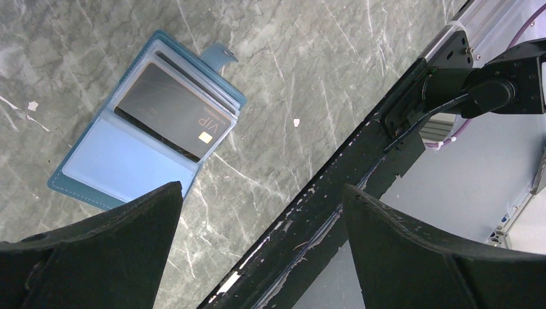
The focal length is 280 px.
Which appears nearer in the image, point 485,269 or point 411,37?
point 485,269

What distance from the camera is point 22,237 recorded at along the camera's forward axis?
0.233m

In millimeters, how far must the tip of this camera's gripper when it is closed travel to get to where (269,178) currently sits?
183

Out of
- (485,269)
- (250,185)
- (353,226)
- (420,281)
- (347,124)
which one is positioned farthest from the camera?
(347,124)

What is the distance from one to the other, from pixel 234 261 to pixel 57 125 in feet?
0.755

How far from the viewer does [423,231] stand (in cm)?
8.4

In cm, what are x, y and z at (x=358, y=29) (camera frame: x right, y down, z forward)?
(10.7, -15.6, 34.0)

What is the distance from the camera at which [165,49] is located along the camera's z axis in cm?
23.7

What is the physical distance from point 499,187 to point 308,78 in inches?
22.51

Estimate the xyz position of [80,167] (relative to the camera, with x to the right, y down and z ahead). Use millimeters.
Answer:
(-149, 9, 213)

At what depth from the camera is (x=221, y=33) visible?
0.879ft

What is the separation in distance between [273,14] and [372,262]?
0.865ft

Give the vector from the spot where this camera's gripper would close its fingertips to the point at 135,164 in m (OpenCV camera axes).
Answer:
(-0.113, -0.010, 0.091)

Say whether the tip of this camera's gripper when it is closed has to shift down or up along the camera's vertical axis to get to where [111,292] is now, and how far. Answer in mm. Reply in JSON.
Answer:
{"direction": "down", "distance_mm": 25}

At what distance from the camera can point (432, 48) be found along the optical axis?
0.403 meters

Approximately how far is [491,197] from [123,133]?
0.720 meters

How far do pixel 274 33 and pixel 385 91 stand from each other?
18.5 centimetres

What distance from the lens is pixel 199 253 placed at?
313mm

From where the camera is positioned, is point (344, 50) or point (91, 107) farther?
point (344, 50)

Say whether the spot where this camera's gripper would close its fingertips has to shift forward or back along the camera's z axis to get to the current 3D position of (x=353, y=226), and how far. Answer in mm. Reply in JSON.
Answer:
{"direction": "back", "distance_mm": 22}

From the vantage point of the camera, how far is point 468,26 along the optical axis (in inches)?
17.00

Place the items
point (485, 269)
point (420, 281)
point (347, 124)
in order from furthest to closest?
point (347, 124)
point (420, 281)
point (485, 269)

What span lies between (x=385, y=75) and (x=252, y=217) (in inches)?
10.24

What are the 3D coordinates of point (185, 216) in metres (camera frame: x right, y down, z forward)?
(-0.092, 0.064, 0.296)

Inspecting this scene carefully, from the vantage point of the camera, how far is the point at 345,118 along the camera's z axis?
0.363 meters

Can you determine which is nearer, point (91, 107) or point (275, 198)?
point (91, 107)

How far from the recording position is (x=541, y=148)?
660mm
